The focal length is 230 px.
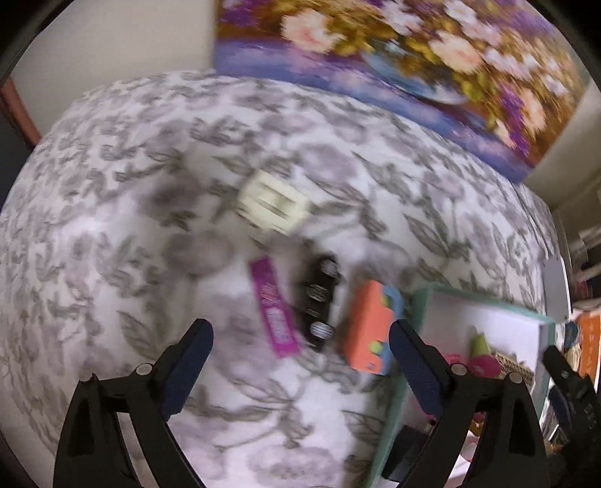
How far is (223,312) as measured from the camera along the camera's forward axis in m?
0.17

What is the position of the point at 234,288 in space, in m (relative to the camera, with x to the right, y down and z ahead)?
(-0.052, 0.024, 0.180)

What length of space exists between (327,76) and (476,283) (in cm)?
34.0

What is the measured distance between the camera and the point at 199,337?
0.09 meters

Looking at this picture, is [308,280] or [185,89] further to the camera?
[185,89]

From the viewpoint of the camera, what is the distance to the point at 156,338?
0.16 m

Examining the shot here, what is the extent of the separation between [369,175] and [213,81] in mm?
297

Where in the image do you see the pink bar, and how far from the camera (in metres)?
[274,312], 0.168 metres

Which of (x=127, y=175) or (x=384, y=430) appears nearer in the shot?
(x=384, y=430)

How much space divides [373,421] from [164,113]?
0.45 m

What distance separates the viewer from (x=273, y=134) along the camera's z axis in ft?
0.78

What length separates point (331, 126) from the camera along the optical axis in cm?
25.0

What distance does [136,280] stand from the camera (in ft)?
0.56

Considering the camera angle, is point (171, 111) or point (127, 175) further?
point (171, 111)

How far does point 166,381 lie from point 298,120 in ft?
0.94

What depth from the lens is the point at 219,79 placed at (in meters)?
0.28

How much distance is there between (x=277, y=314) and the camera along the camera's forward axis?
16.7 centimetres

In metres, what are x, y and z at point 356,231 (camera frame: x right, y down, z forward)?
(0.052, -0.024, 0.205)
